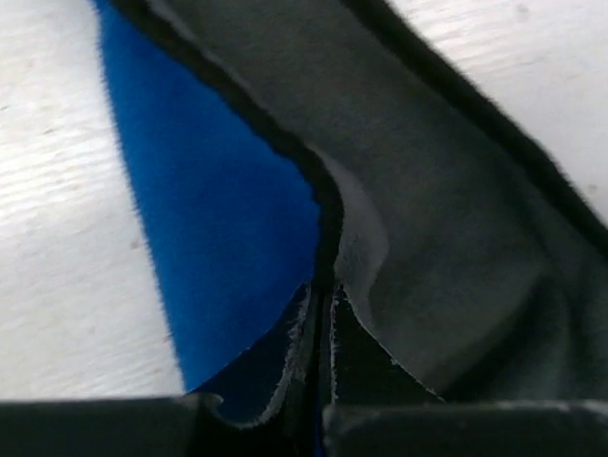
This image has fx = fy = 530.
How far away does point column 569, row 184 sit from the point where this was shot? A rough figure will do.
=> 0.17 metres.
I'm trying to figure out how much farther back point column 141, row 235 is than point column 420, row 396. Any idea? A rough figure will do.
=> 0.09 metres.
Now find how far point column 79, row 279 is from point column 569, row 184. A rough figure will do.
=> 0.16 metres.
camera to point column 79, row 279 distance pls
A rough figure will do.
=> 0.16 metres.
